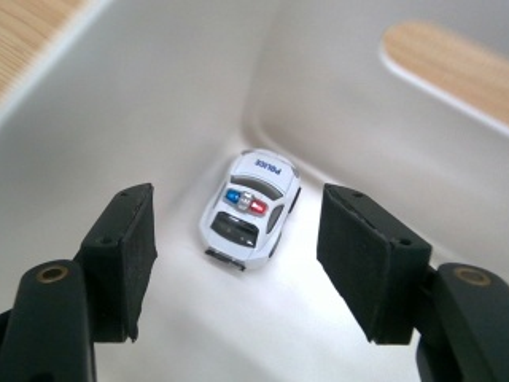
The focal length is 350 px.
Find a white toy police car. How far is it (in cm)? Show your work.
Location: (247, 212)
Opposite edges: (226, 260), (274, 153)
Apparent span = √((274 − 226)² + (260 − 153)²) = 117 px
True span ≈ 6.3 cm
Depth = focal length × true span ÷ apparent span = 350 × 6.3 ÷ 117 = 18.8 cm
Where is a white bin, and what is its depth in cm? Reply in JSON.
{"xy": [174, 83], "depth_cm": 11.4}
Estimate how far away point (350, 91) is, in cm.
13.7
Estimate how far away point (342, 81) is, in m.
0.135
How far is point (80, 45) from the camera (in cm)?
7.5
